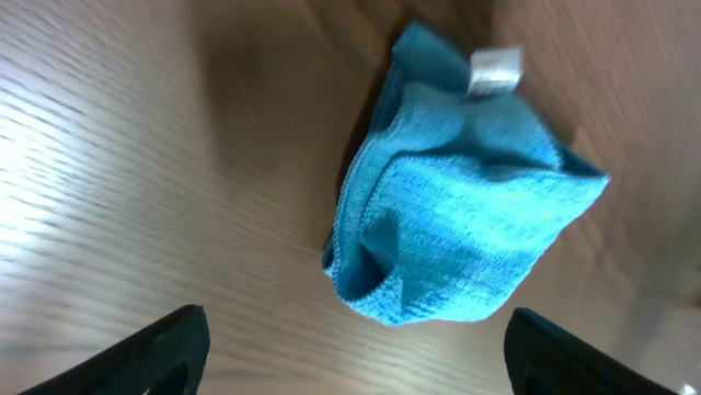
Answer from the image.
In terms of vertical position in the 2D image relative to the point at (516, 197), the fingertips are further down.
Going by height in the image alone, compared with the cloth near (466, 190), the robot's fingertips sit lower.
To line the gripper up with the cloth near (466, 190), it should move 52 mm to the right and 4 mm up.
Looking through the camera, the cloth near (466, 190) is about 161 mm away.
